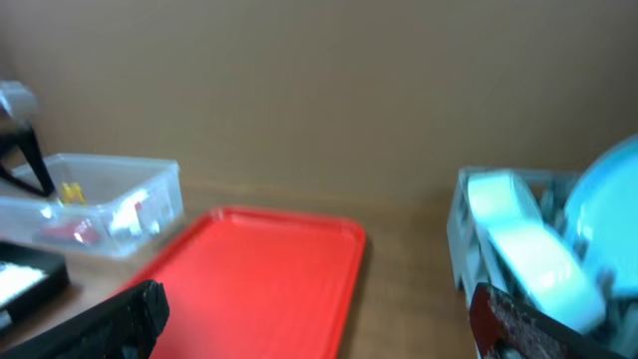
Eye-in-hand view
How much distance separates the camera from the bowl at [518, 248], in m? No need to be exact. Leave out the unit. 0.29
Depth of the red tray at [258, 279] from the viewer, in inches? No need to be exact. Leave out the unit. 18
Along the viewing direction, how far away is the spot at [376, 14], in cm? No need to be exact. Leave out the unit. 53
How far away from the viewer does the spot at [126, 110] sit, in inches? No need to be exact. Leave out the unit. 30
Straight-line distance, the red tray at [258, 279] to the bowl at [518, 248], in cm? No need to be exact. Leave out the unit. 32
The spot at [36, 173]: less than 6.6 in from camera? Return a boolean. false
